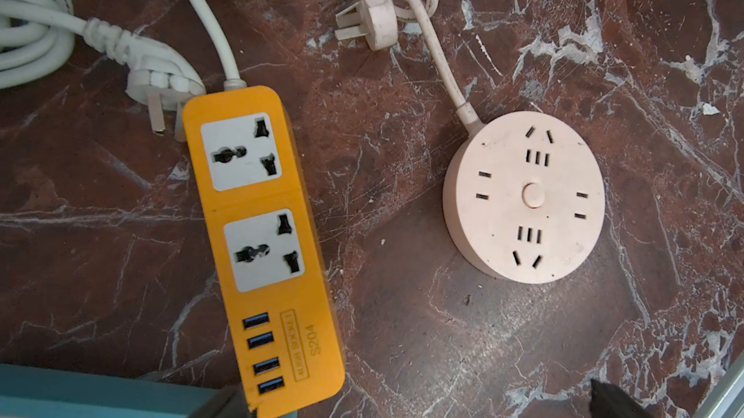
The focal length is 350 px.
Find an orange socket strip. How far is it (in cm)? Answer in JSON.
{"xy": [238, 131], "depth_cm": 18.2}
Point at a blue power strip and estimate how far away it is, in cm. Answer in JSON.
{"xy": [34, 403], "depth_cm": 15.5}
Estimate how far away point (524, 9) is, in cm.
25.7
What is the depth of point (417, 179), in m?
0.23
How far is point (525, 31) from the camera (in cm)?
25.6
